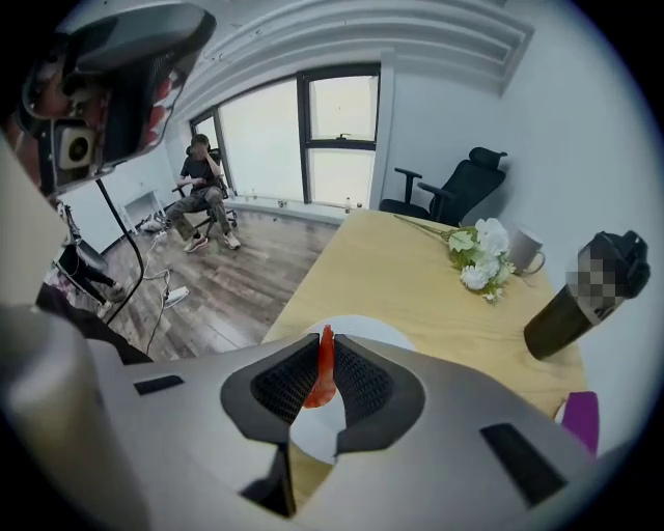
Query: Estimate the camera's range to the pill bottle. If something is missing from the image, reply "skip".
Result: skip
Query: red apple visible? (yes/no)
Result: no
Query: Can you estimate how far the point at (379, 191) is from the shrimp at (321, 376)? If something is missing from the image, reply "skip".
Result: 1.71 m
